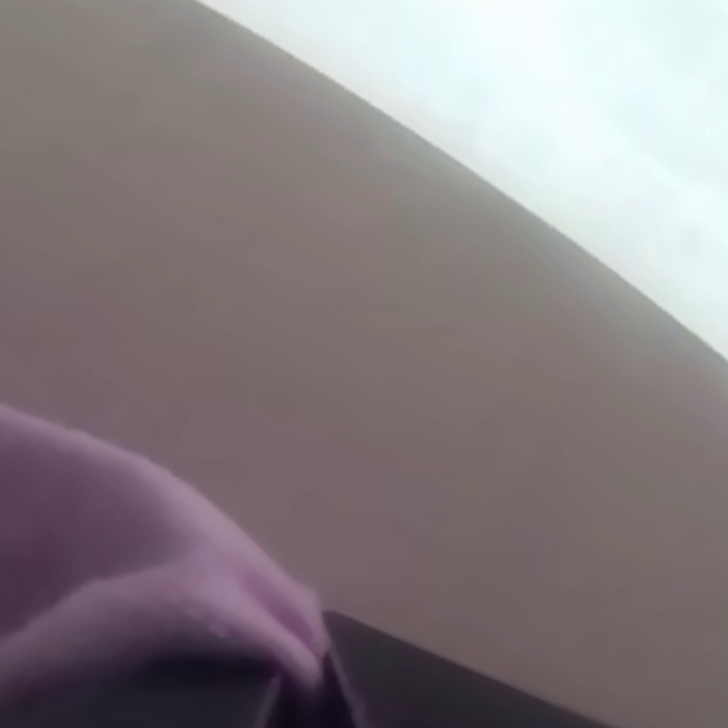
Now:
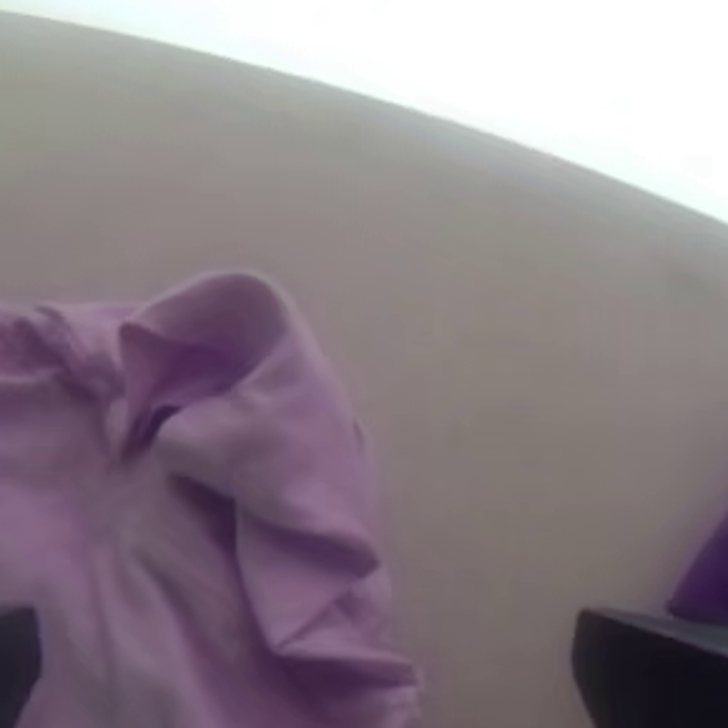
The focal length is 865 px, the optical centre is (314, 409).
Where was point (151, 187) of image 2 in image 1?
[186, 247]
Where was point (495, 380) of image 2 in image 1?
[609, 697]
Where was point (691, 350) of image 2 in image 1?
out of view
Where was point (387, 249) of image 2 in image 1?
[509, 455]
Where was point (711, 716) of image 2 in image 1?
on the gripper
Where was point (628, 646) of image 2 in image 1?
on the gripper
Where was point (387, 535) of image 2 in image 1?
out of view
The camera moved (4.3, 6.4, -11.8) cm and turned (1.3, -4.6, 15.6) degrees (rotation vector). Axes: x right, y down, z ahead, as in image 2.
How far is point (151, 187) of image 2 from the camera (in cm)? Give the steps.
In image 1: (186, 247)
Lens distortion: too large to triangulate
Depth by eye ≈ 35.3 cm
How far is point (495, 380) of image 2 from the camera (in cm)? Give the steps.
In image 1: (609, 697)
Lens distortion: too large to triangulate
Depth by eye ≈ 31.2 cm
